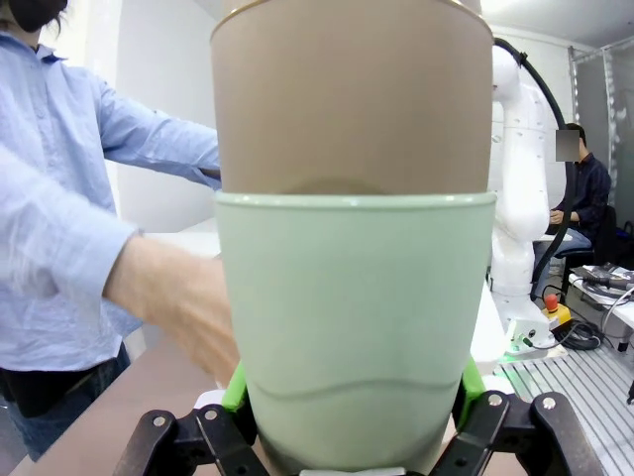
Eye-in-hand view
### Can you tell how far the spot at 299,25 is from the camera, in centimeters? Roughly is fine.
6 cm

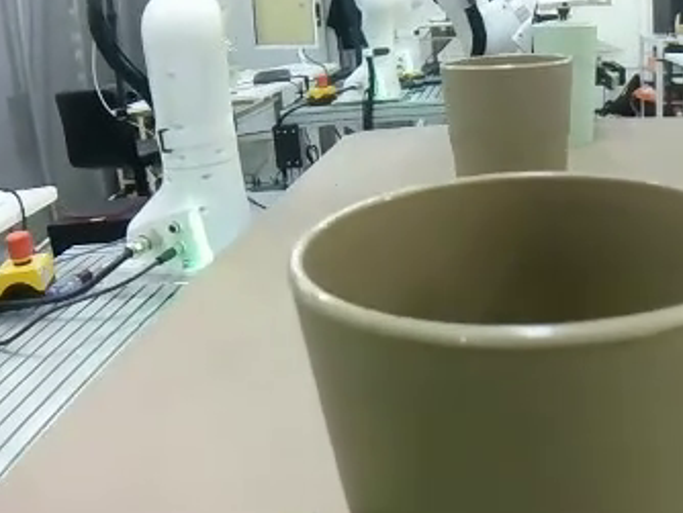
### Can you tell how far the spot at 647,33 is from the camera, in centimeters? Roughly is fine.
558 cm

